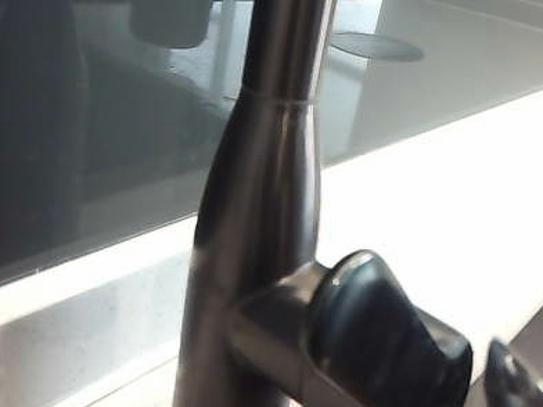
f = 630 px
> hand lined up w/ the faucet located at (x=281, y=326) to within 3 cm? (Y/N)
N
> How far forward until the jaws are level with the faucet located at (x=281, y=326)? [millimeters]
66 mm from the fingertips.
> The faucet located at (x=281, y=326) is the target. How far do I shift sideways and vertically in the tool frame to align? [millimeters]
The gripper should go 4 mm right and 65 mm down.
